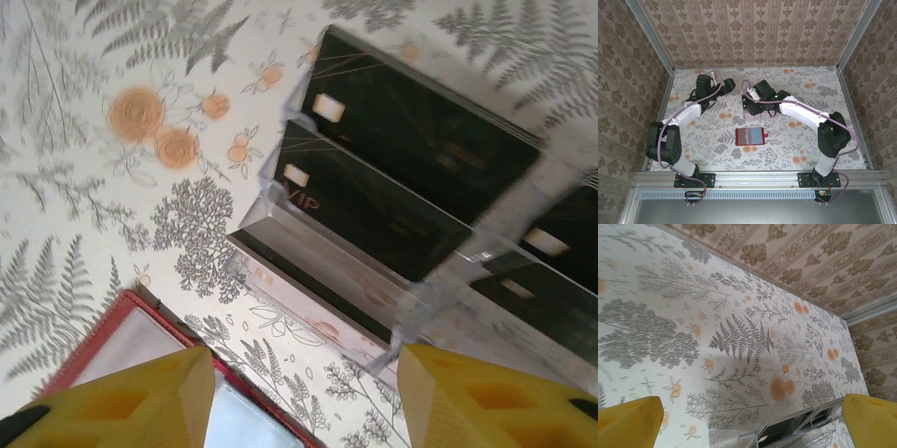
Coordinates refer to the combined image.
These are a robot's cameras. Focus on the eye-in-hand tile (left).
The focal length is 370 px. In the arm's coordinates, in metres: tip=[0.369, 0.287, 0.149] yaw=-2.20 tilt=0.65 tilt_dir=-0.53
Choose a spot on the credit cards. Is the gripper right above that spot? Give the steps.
Credit cards: pixel (416, 130)
Going straight down, the gripper lands at: (319, 327)
Offset right in the picture ≈ 0.041 m
Offset up in the picture ≈ 0.077 m
Picture right, in the arm's axes = (cos(yaw), sin(yaw)) = (cos(-2.20), sin(-2.20)) = (-0.589, -0.808)
Picture up, in the arm's axes = (-sin(yaw), cos(yaw)) = (0.808, -0.589)
Move = offset right × picture right + offset up × picture up = 0.041 × (-0.589, -0.808) + 0.077 × (0.808, -0.589) = (0.038, -0.078) m
New position = tip + move = (0.369, 0.287) + (0.038, -0.078) = (0.407, 0.209) m
Distance to move = √(0.038² + (-0.078)²) = 0.087 m
Lined up (within 0.02 m)? 0.087 ≥ 0.02, so no
